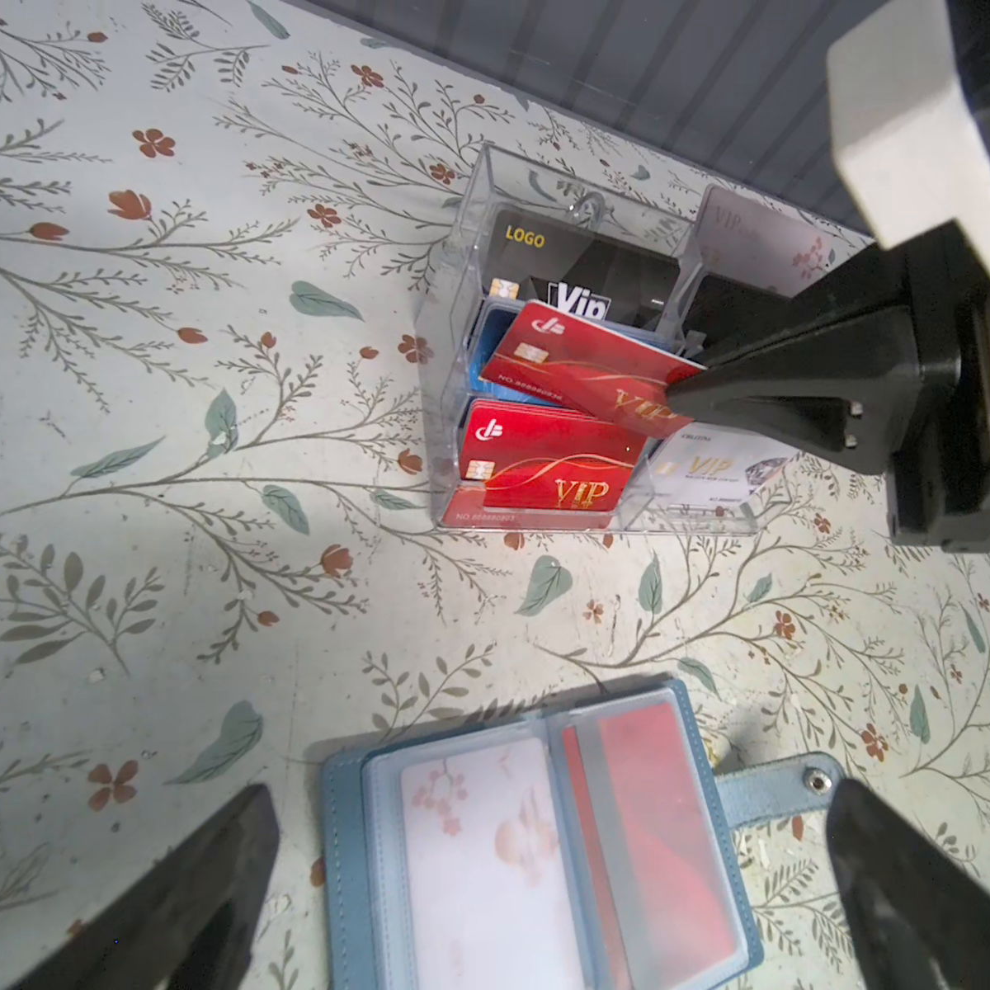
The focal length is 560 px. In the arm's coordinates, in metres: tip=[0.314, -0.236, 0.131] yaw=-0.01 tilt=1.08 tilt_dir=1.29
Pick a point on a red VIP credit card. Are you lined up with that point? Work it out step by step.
Red VIP credit card: pixel (562, 359)
Going straight down, the gripper lands at: (391, 838)
Error right in the picture ≈ 0.026 m
Error up in the picture ≈ 0.139 m
Picture right, in the arm's axes = (cos(yaw), sin(yaw)) = (cos(-0.01), sin(-0.01)) = (1.000, -0.010)
Picture up, in the arm's axes = (-sin(yaw), cos(yaw)) = (0.010, 1.000)
Move = error right · picture right + error up · picture up = 0.026 · (1.000, -0.010) + 0.139 · (0.010, 1.000) = (0.027, 0.139) m
New position = tip + move = (0.314, -0.236) + (0.027, 0.139) = (0.341, -0.097) m
Length of the move = √(0.027² + 0.139²) = 0.142 m
Lined up (within 0.02 m)? 0.142 ≥ 0.02, so no
